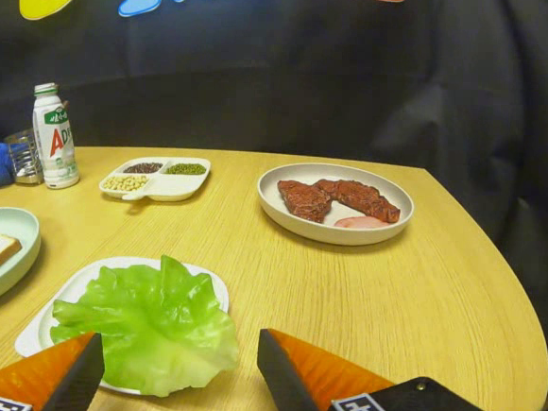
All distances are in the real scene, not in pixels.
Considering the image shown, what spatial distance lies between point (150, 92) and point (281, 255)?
582 mm

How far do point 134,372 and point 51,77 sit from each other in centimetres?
90.5

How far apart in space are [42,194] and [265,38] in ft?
1.88

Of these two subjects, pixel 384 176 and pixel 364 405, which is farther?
pixel 384 176

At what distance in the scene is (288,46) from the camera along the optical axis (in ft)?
1.92

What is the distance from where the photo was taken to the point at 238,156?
0.62m

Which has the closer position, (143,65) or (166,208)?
(166,208)

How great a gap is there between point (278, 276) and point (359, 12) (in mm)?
647

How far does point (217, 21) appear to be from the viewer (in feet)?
1.86

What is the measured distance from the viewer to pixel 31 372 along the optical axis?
7.2 cm

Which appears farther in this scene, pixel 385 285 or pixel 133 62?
pixel 133 62

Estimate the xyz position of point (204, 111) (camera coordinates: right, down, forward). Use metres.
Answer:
(-0.147, -0.245, 0.661)

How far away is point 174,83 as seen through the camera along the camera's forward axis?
636 mm

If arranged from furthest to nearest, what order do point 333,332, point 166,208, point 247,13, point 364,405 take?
point 247,13 > point 166,208 > point 333,332 > point 364,405

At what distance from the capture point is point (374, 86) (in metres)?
0.59

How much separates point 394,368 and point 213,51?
0.70 meters

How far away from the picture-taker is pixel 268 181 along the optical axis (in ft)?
1.40

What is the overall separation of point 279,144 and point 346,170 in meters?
0.23

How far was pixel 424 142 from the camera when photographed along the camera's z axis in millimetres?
621

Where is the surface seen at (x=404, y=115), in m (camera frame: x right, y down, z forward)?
(0.299, -0.218, 0.612)

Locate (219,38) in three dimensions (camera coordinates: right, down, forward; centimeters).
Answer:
(-9.2, -42.9, 59.2)

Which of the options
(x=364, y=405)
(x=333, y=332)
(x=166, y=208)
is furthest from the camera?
(x=166, y=208)

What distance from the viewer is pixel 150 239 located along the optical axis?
1.013 feet
